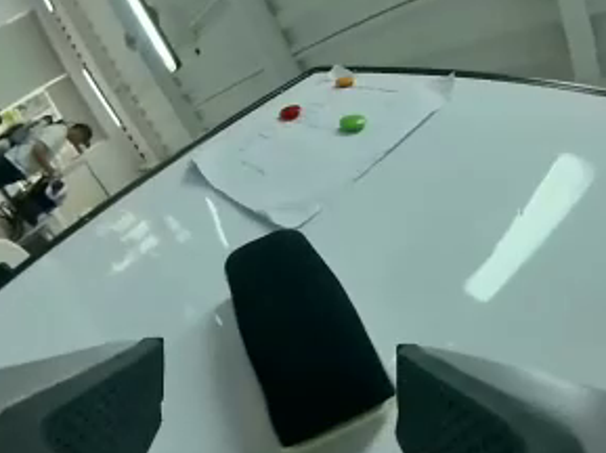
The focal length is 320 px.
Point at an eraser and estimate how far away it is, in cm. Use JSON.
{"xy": [309, 334], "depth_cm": 12.9}
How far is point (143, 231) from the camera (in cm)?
29.8
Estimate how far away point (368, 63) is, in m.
1.802
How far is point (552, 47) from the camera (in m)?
1.039
